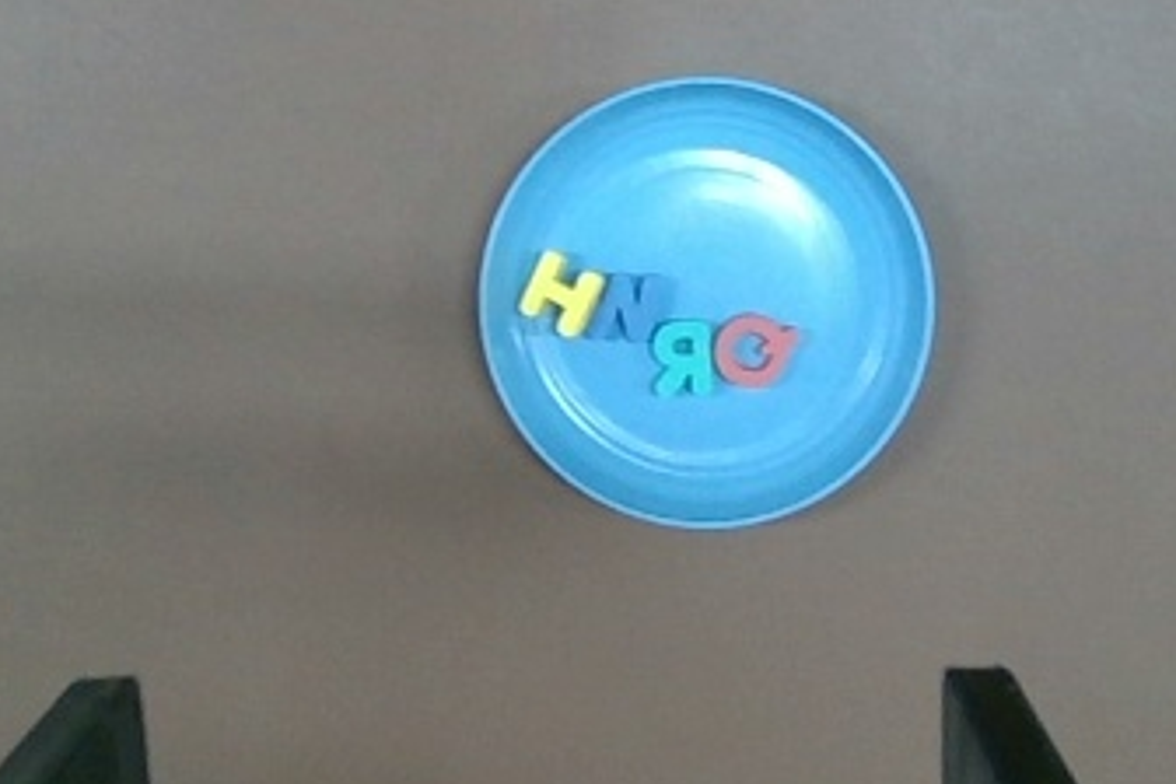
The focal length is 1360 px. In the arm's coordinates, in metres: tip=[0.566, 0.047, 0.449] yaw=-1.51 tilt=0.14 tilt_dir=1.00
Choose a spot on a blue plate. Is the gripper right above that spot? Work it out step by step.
Blue plate: pixel (705, 260)
Going straight down, the gripper lands at: (714, 294)
Error right in the image ≈ -0.004 m
Error up in the image ≈ 0.015 m
Image right, in the arm's axes = (cos(yaw), sin(yaw)) = (cos(-1.51), sin(-1.51)) = (0.061, -0.998)
Image up, in the arm's axes = (-sin(yaw), cos(yaw)) = (0.998, 0.061)
Move = error right · image right + error up · image up = -0.004 · (0.061, -0.998) + 0.015 · (0.998, 0.061) = (0.015, 0.005) m
Target = tip + move = (0.566, 0.047) + (0.015, 0.005) = (0.581, 0.052) m
Length of the move = √(0.015² + 0.005²) = 0.016 m
Lined up (within 0.02 m)? 0.016 < 0.02, so yes
